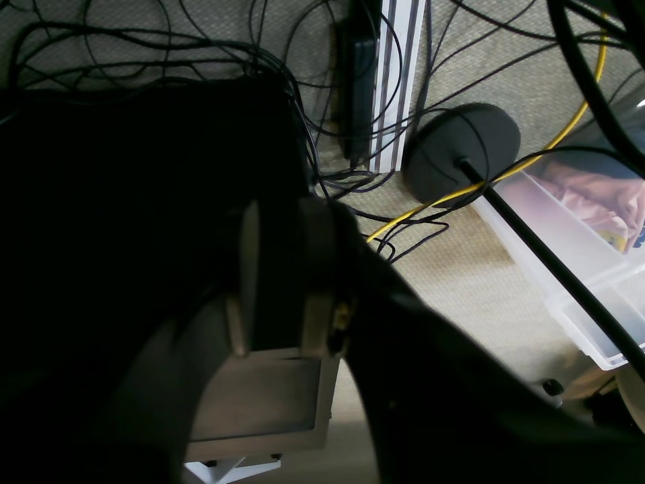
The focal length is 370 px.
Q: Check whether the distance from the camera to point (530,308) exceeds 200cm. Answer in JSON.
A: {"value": false}
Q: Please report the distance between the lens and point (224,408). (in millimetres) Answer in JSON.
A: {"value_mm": 331}
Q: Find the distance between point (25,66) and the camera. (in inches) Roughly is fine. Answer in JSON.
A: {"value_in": 21}
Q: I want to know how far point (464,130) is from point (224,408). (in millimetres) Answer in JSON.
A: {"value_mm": 621}
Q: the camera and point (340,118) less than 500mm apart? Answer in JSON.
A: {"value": false}
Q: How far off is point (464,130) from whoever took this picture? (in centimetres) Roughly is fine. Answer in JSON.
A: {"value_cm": 70}
